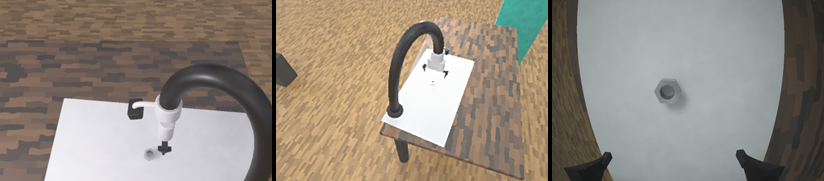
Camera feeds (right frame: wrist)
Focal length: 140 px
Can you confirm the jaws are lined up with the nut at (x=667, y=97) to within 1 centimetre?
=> no
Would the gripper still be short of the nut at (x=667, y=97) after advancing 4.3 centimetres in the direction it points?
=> yes
